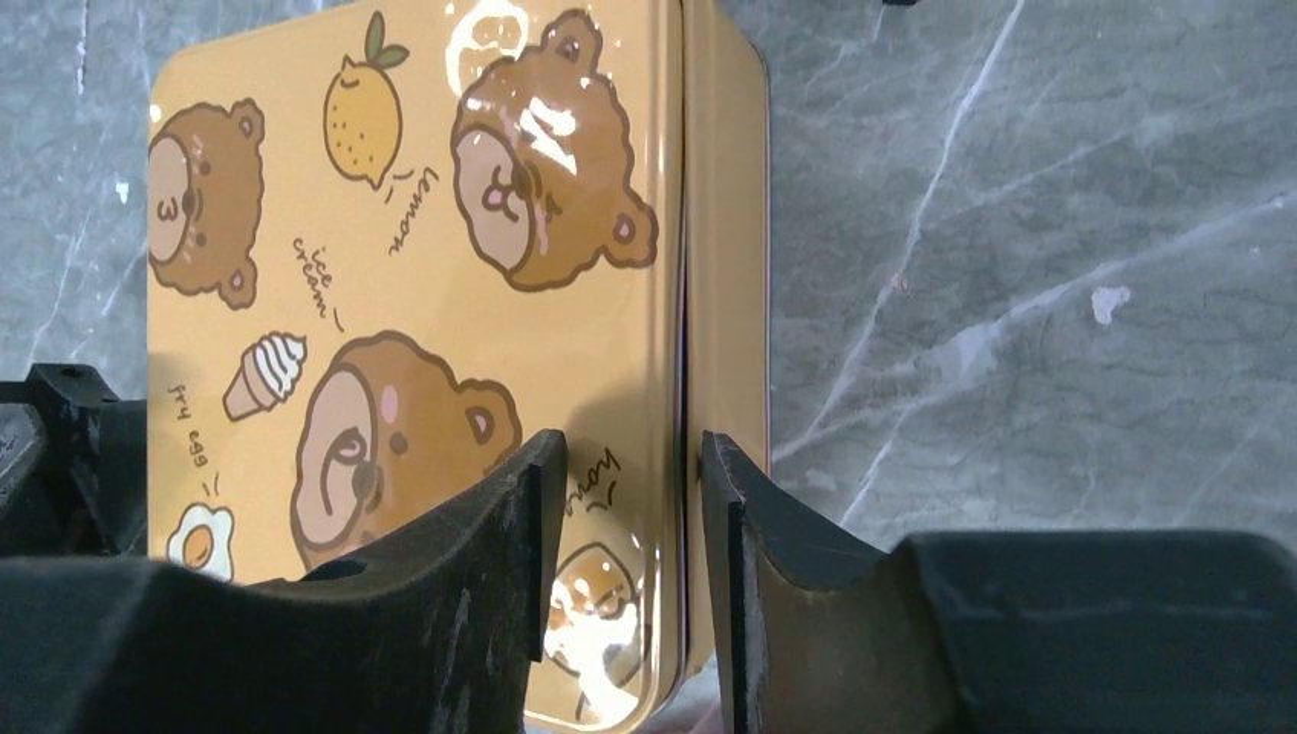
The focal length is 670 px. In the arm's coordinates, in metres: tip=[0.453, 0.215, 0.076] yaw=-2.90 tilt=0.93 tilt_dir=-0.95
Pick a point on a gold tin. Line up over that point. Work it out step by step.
Gold tin: at (456, 176)
Where the gripper would land: (634, 447)
Gap right in the picture ≈ -0.045 m
Gap up in the picture ≈ 0.065 m
Picture right, in the arm's axes = (cos(yaw), sin(yaw)) = (cos(-2.90), sin(-2.90)) = (-0.971, -0.239)
Picture up, in the arm's axes = (-sin(yaw), cos(yaw)) = (0.239, -0.971)
Move = gap right · picture right + gap up · picture up = -0.045 · (-0.971, -0.239) + 0.065 · (0.239, -0.971) = (0.059, -0.052) m
Target = tip + move = (0.453, 0.215) + (0.059, -0.052) = (0.512, 0.163) m
Length of the move = √(0.059² + (-0.052)²) = 0.079 m
Lined up to begin with (within 0.02 m)? 0.079 ≥ 0.02, so no
